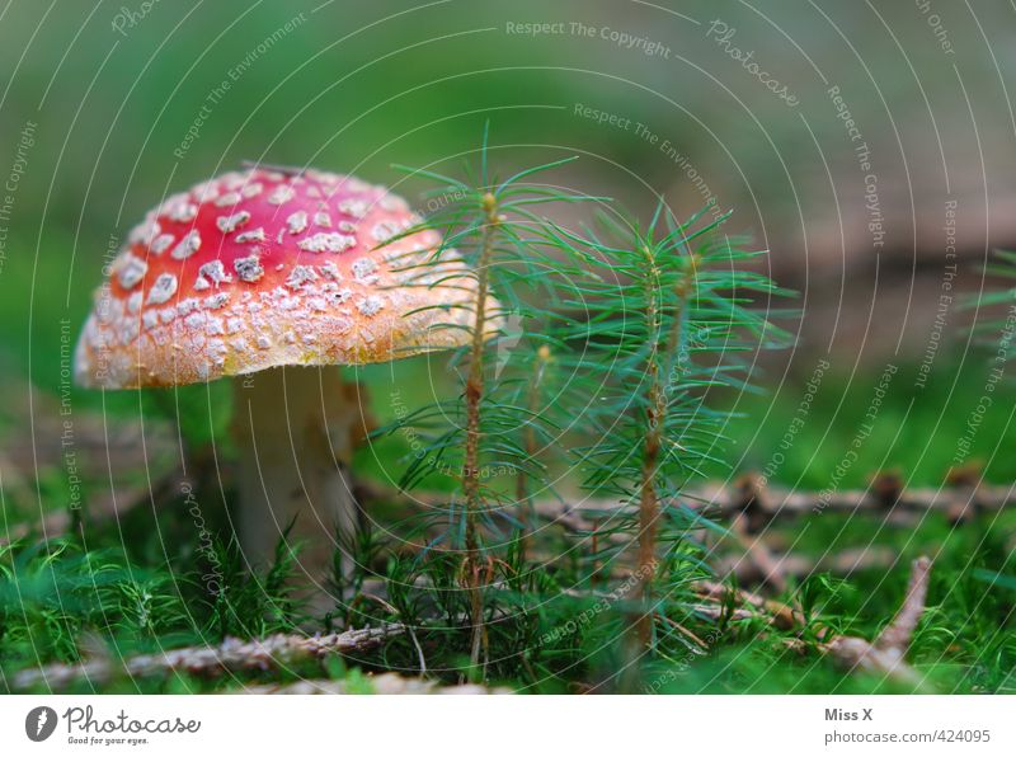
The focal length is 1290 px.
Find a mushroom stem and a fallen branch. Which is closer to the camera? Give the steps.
Mushroom stem: pixel (295, 465), depth ≈ 34.1 cm
Fallen branch: pixel (211, 658), depth ≈ 27.5 cm
Compare the depths: 27.5 < 34.1
Closer: fallen branch
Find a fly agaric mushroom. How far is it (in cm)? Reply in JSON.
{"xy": [277, 324], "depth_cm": 29.2}
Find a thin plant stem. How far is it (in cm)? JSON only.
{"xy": [474, 428], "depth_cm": 26.6}
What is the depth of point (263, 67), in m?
0.418
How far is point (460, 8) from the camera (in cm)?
37.4
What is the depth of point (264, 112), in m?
0.438
